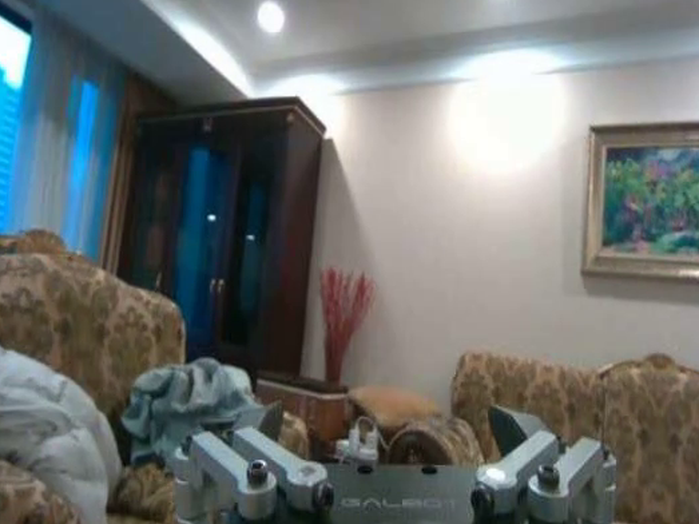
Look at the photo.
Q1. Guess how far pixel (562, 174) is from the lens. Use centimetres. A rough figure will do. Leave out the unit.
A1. 261

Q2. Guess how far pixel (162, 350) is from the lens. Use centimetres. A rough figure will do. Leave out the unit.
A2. 177

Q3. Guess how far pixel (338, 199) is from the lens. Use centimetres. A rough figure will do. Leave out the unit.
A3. 328

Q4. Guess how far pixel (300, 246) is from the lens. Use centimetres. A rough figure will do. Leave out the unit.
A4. 317

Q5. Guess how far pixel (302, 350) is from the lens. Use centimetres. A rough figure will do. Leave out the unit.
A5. 324

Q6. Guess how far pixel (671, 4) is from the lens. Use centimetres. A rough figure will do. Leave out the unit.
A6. 245

